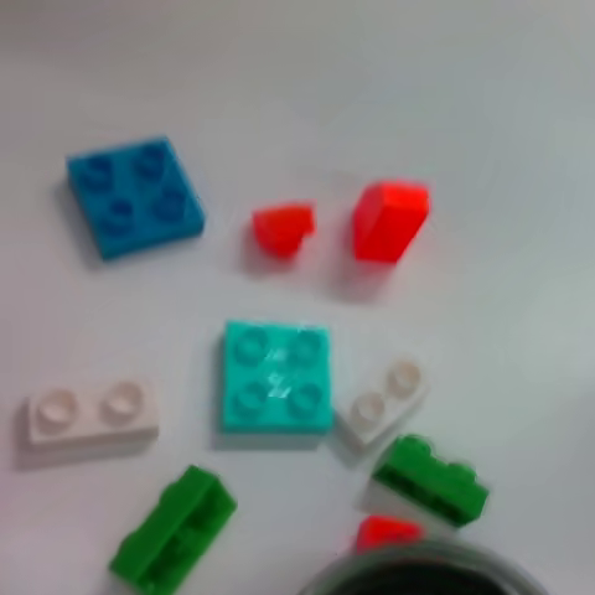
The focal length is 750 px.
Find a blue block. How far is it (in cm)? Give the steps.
Pixel: (133, 191)
Endpoints: (82, 210), (189, 181)
Size in the image = √((189 - 82)² + (210 - 181)²) = 111 px
Physical size ≈ 3.2 cm
Depth = focal length · physical size / size in the image = 750 · 3.2 / 111 = 21.6 cm
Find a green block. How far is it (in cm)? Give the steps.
Pixel: (158, 554)
Endpoints: (150, 513), (202, 554)
Size in the image = √((202 - 150)² + (554 - 513)²) = 66 px
Physical size ≈ 1.7 cm
Depth = focal length · physical size / size in the image = 750 · 1.7 / 66 = 19.3 cm
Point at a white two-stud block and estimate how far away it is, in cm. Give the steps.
Pixel: (117, 412)
Endpoints: (90, 390), (94, 440)
Size in the image = √((94 - 90)² + (440 - 390)²) = 50 px
Physical size ≈ 1.3 cm
Depth = focal length · physical size / size in the image = 750 · 1.3 / 50 = 19.5 cm
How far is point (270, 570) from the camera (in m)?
0.204
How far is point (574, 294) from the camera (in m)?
0.277
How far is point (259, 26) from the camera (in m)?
0.284
